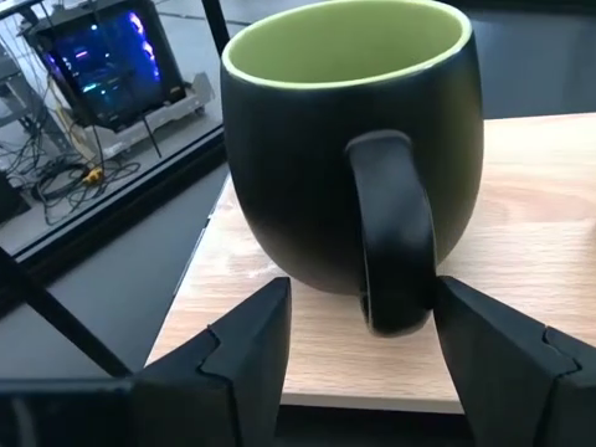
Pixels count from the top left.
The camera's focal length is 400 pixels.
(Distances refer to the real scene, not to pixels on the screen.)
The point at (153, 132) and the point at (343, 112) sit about ninety-six inches from each other.
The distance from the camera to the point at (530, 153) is nine inches.
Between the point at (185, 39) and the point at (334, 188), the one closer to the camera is the point at (334, 188).
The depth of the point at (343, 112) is five inches.
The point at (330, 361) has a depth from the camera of seven inches.
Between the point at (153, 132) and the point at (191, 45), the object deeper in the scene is the point at (191, 45).
